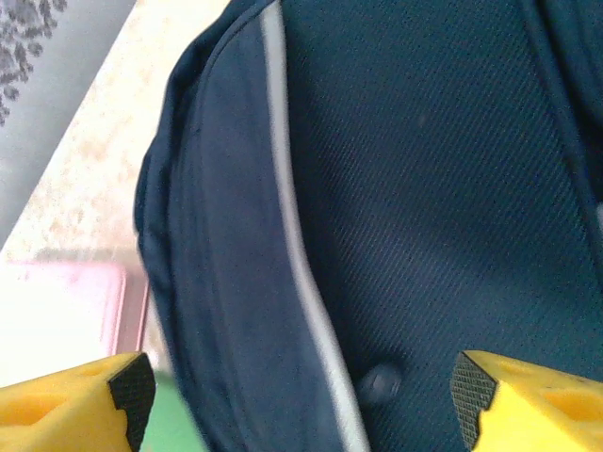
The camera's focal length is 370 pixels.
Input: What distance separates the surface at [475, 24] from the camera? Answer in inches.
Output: Somewhere near 5.7 inches.
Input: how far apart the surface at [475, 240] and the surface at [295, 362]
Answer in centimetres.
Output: 9.0 centimetres or so.
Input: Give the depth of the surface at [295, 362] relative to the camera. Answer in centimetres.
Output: Approximately 16.1 centimetres.
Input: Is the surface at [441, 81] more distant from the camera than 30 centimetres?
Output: no
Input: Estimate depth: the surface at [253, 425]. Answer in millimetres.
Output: I'd estimate 169 millimetres.
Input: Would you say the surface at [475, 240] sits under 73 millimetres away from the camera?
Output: no
